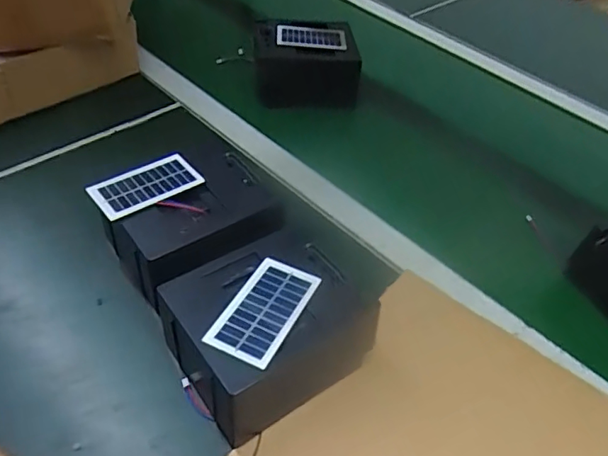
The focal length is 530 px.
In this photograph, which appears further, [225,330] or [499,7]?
[499,7]

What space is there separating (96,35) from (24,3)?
0.08m

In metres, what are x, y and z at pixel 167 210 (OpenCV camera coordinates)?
(-0.122, -0.015, 0.472)

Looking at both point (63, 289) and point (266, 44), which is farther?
point (266, 44)

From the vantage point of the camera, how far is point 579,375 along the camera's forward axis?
0.47 m

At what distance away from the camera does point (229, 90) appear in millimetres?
751

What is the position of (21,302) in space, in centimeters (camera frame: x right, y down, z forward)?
(-25.4, 6.7, 47.6)

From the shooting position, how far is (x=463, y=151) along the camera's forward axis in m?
0.72

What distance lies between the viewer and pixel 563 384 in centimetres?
46.5

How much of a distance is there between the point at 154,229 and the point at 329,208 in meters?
0.20

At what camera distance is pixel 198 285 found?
1.377 ft

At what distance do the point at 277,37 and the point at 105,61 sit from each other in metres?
0.22

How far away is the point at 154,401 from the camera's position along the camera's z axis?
42.5 centimetres

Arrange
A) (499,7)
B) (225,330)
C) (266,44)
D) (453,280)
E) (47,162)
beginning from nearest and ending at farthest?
(225,330), (453,280), (47,162), (266,44), (499,7)

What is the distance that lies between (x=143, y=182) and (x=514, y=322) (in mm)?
374

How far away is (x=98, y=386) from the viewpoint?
1.404 feet

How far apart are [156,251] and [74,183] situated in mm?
205

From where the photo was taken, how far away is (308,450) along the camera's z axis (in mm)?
399

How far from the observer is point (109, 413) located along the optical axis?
16.31 inches

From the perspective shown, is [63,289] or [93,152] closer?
[63,289]

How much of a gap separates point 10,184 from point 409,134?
1.627ft

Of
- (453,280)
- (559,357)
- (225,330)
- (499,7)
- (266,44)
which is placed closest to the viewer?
(225,330)

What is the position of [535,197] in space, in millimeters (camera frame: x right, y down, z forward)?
(307, -41, 702)
